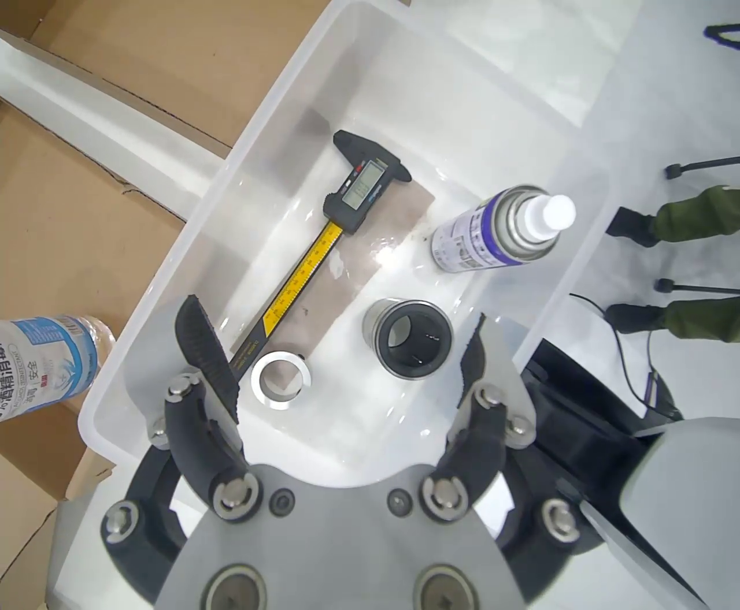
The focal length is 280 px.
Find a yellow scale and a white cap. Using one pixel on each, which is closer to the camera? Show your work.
Yellow scale: pixel (319, 255), depth ≈ 23.1 cm
White cap: pixel (545, 218), depth ≈ 13.1 cm
Comparison: 13.1 < 23.1
Answer: white cap
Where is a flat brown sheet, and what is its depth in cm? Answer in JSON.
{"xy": [399, 218], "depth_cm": 24.1}
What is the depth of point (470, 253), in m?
0.18
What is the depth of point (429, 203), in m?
0.24
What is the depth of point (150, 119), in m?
0.23
